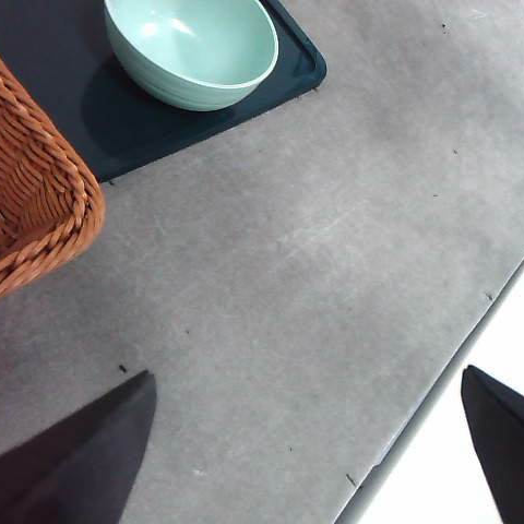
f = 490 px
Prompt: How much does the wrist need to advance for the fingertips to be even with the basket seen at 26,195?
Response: 157 millimeters

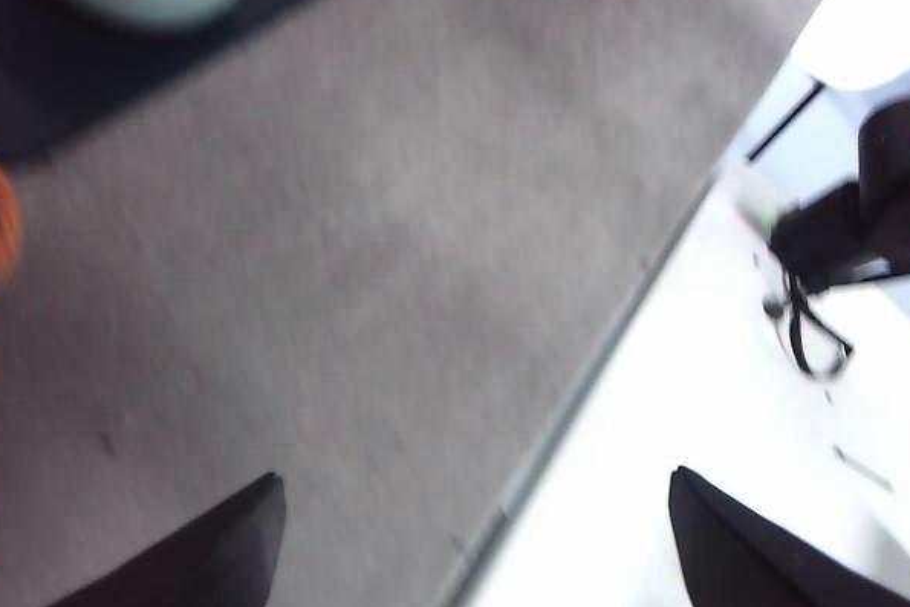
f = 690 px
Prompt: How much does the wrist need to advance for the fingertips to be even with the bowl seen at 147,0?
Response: 237 millimeters

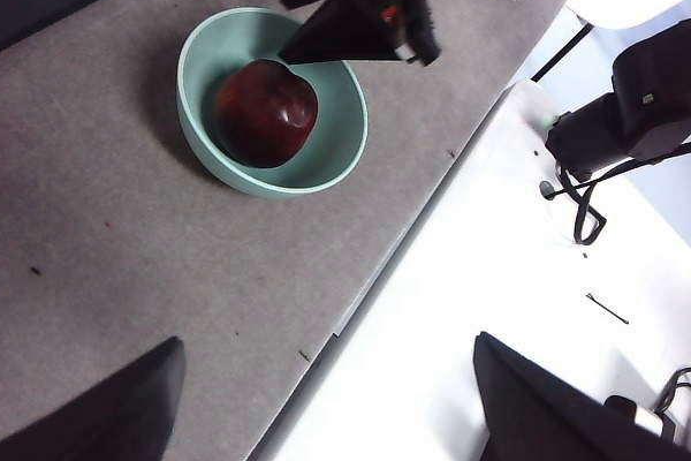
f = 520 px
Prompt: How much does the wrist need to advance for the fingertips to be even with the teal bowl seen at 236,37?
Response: 246 millimeters

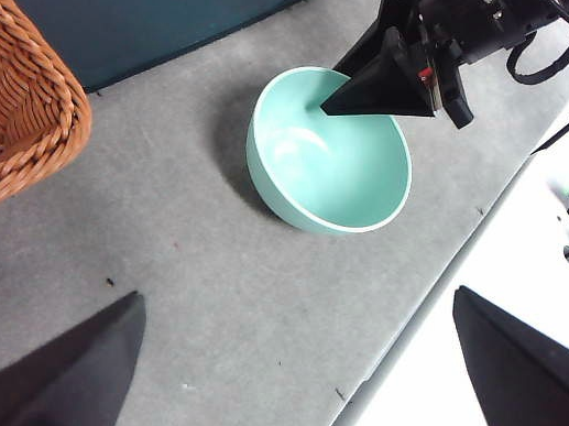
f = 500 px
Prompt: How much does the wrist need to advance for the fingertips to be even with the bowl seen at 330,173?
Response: 256 millimeters

